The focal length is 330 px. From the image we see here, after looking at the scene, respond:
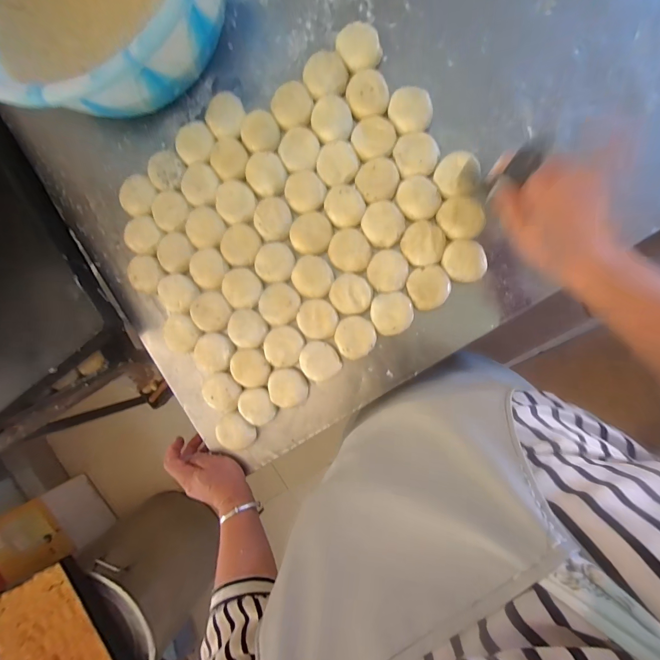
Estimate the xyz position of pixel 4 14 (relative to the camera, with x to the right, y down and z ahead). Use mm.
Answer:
(-429, -417, 488)

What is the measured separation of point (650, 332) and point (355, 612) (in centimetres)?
35.7

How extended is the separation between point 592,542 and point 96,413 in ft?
3.613

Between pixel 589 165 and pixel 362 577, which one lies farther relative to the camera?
pixel 589 165

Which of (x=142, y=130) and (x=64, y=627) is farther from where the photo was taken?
(x=64, y=627)

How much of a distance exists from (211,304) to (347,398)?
24.5 centimetres

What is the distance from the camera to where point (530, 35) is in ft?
1.405

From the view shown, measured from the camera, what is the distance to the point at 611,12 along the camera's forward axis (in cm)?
41.3

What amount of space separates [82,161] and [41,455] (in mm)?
819

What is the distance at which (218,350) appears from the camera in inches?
19.71

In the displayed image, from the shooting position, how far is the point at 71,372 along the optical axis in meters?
0.588

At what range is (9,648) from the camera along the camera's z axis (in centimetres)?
104.7

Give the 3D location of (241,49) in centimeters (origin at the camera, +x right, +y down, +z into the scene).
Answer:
(-12.5, -40.1, 50.1)

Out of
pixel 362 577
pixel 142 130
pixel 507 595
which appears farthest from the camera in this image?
pixel 142 130

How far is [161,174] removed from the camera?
1.660 ft

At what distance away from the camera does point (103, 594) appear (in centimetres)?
111.2

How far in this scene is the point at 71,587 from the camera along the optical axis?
107.0 centimetres

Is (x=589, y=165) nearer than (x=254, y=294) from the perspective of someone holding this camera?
Yes

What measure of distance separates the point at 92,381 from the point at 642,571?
2.385 ft

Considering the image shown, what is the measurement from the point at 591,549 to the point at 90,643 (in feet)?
5.168

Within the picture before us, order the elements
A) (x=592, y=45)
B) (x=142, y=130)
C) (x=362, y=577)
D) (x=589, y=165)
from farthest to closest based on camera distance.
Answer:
(x=142, y=130)
(x=592, y=45)
(x=589, y=165)
(x=362, y=577)

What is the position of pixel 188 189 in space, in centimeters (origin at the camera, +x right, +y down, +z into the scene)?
(-20.3, -20.2, 50.2)

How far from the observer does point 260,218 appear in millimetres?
484
